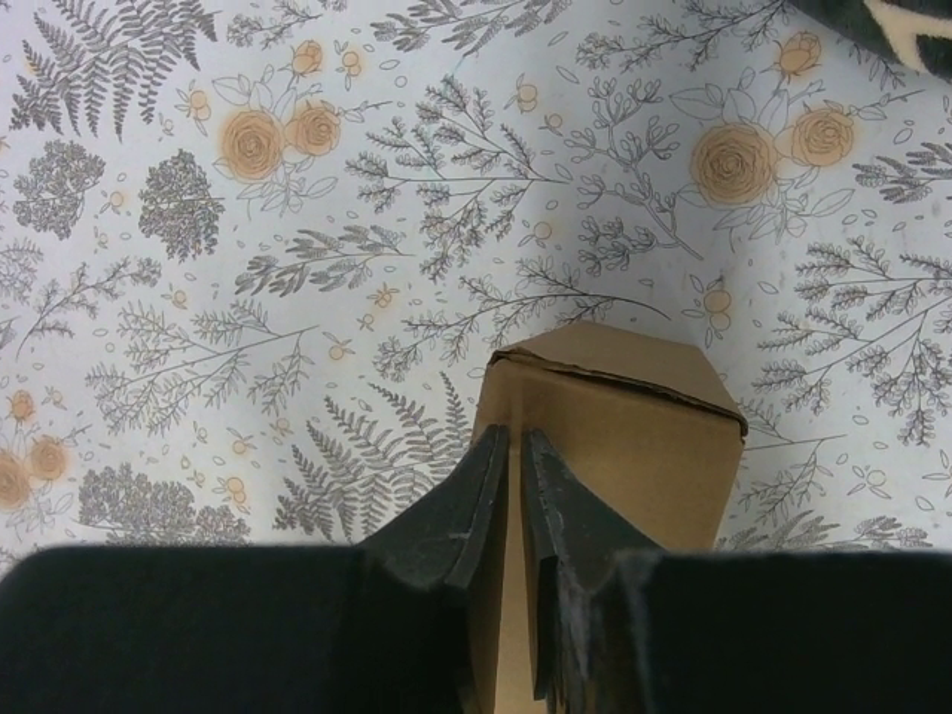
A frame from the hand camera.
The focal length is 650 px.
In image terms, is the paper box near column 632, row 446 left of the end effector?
No

